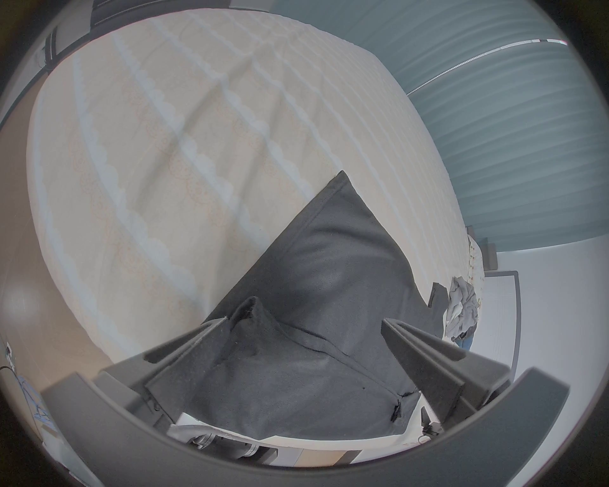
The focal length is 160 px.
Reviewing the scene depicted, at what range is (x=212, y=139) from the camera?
13.3 cm

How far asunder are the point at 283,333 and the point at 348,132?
311 millimetres

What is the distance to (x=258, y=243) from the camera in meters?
0.150

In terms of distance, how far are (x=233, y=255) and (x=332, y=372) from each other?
180 mm

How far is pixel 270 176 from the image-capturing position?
16.3 cm

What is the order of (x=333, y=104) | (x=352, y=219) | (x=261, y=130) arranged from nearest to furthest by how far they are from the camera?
1. (x=261, y=130)
2. (x=352, y=219)
3. (x=333, y=104)

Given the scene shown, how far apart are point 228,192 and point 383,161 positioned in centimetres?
30.4

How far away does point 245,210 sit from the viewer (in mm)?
147

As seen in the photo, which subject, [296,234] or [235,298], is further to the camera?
[296,234]

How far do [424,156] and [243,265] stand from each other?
0.743 metres

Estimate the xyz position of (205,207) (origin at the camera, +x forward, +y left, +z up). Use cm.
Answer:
(12.7, 8.4, 3.1)

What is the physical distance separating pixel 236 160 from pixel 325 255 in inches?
5.30

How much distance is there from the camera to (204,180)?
0.418 ft

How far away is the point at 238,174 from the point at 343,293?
0.172 meters

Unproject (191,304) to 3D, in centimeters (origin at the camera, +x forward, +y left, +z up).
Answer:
(11.3, 9.0, -5.0)

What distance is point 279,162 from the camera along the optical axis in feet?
0.561

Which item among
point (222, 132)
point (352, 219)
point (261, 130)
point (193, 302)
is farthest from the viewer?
point (352, 219)

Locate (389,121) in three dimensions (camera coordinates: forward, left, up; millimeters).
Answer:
(367, -246, 347)

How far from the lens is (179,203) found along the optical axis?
11.6cm

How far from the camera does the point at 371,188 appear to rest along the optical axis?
0.842 feet

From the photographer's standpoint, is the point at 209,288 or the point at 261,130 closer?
the point at 209,288

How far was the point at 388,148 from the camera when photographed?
1.050 feet

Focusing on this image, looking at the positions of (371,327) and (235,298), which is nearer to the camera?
(235,298)
